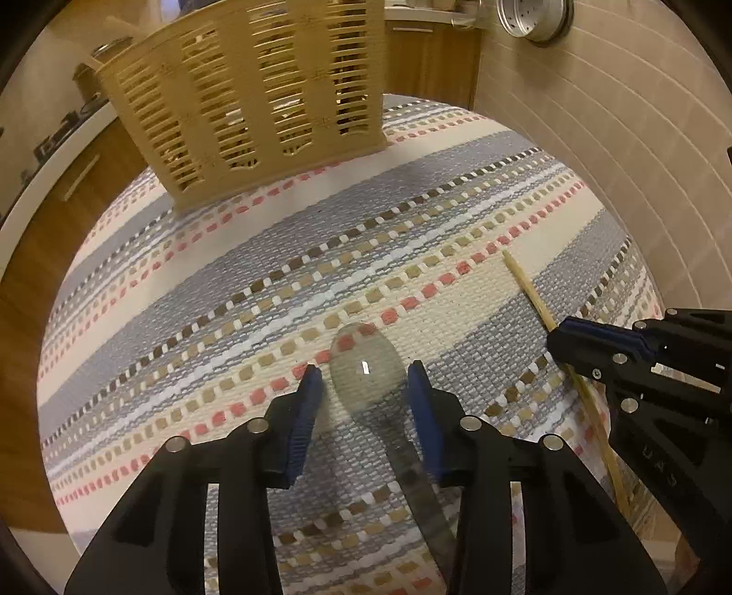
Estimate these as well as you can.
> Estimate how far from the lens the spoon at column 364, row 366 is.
Along the camera's viewing axis, the spoon at column 364, row 366 is 5.2 in out.
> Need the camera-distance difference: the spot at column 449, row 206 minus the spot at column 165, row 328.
Relative to the spot at column 165, row 328, the spot at column 449, row 206 is further back by 1.2 in.
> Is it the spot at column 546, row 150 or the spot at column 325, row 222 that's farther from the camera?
When the spot at column 546, row 150 and the spot at column 325, row 222 are compared by camera distance, the farther is the spot at column 546, row 150.
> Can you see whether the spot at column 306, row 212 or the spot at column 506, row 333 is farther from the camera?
Depth comparison of the spot at column 306, row 212 and the spot at column 506, row 333: the farther is the spot at column 306, row 212.
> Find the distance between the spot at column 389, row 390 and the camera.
The spot at column 389, row 390 appears at a camera distance of 5.0 in.
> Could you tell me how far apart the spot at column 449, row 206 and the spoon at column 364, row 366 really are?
The distance separating the spot at column 449, row 206 and the spoon at column 364, row 366 is roughly 4.7 in.
